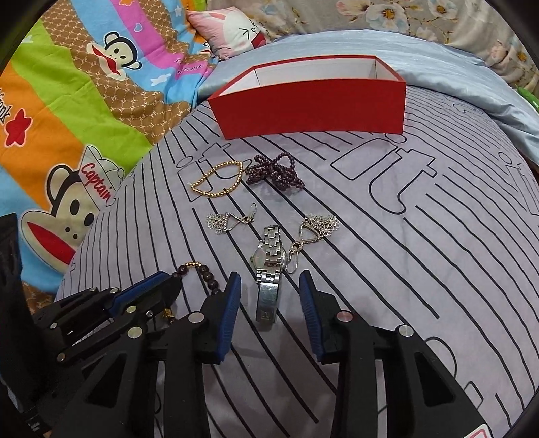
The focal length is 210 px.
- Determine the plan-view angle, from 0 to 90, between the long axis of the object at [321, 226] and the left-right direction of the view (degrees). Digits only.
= 38
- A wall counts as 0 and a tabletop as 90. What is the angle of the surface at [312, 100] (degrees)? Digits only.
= 1
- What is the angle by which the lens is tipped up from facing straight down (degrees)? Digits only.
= 40
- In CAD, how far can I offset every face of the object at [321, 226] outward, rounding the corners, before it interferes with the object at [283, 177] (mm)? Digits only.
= 28
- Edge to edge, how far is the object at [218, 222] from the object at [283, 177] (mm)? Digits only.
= 21
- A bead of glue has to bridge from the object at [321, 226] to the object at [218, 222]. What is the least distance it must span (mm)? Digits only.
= 40
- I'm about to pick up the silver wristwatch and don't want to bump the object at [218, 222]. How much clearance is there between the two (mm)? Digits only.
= 22
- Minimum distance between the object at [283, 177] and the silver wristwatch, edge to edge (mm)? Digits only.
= 41
